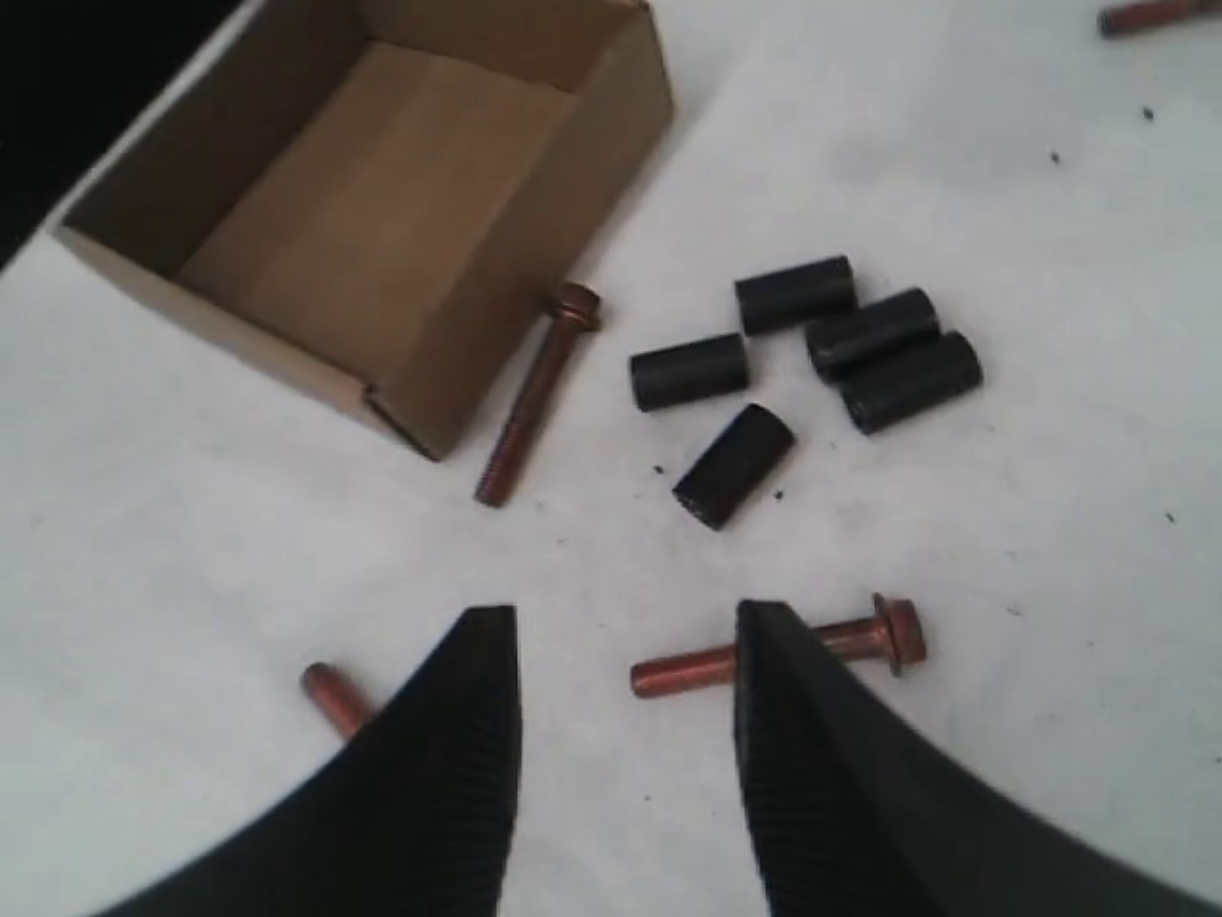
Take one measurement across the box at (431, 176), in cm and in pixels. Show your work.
Real size ≈ 15.2 cm
Edge pixels: (229, 46), (572, 268)
Apparent size = √((572 - 229)² + (268 - 46)²) = 409 px
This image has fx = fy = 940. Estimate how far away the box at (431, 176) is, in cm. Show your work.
Distance from the camera = focal length × real size / apparent size = 940 × 15.2 / 409 = 34.9 cm
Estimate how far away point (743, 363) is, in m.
0.280
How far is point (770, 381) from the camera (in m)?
0.295
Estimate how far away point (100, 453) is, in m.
0.340
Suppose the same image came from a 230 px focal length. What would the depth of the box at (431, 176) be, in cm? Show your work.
Distance from the camera = focal length × real size / apparent size = 230 × 15.2 / 409 = 8.5 cm
